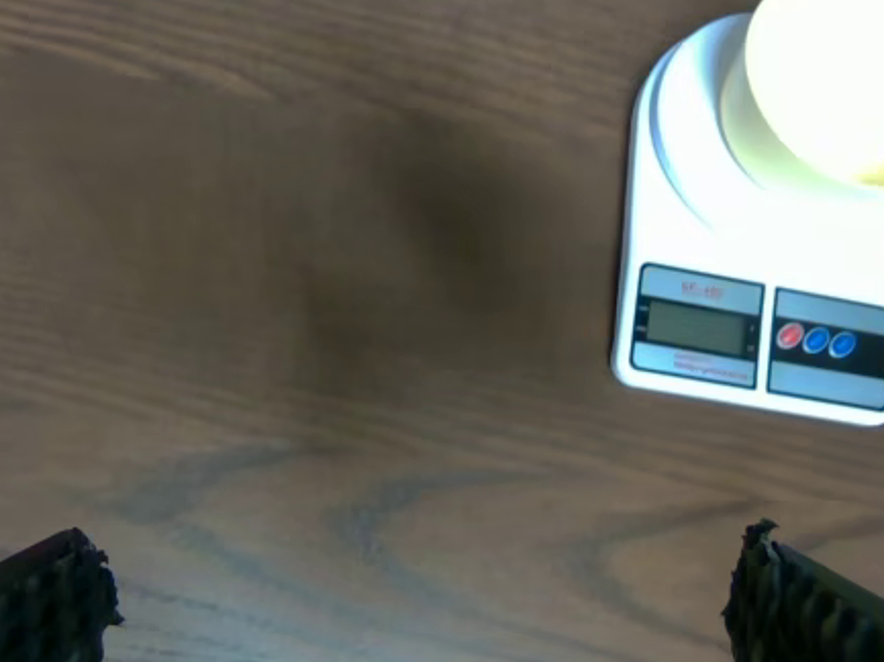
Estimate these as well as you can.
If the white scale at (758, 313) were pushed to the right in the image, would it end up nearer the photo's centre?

no

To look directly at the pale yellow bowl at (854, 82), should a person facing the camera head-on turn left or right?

left

